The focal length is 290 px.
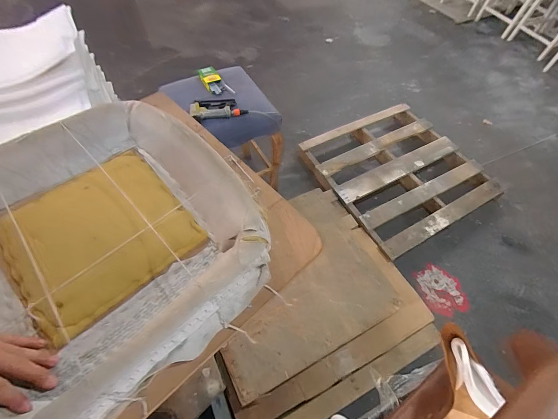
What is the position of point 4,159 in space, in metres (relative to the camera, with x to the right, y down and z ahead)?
(-0.555, -0.101, 0.589)

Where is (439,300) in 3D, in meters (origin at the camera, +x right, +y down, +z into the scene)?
(0.892, 0.502, 1.613)

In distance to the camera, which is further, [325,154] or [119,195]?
[325,154]

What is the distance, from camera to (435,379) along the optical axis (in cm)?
62.9

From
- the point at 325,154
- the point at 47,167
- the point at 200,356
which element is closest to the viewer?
the point at 200,356

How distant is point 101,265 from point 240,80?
3.871 ft

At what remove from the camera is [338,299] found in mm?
1389

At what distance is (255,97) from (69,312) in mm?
1135

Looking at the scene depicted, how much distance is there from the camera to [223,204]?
56.4cm

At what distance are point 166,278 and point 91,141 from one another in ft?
1.26

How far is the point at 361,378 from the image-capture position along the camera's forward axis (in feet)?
4.23

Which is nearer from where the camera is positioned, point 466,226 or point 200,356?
point 200,356

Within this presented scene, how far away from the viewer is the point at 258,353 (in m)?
1.21

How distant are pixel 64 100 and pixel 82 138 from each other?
965mm

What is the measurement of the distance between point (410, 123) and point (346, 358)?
1690 millimetres

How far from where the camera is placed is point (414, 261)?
1744mm

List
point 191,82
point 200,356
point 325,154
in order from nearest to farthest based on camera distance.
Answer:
point 200,356, point 191,82, point 325,154

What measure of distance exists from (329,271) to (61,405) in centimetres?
121.1

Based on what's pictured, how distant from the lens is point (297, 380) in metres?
1.28

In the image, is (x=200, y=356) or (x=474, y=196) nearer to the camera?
(x=200, y=356)

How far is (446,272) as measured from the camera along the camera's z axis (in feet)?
5.51

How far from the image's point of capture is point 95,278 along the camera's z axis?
49.3 centimetres

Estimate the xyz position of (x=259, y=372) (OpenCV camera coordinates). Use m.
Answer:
(-0.081, 0.660, 1.180)
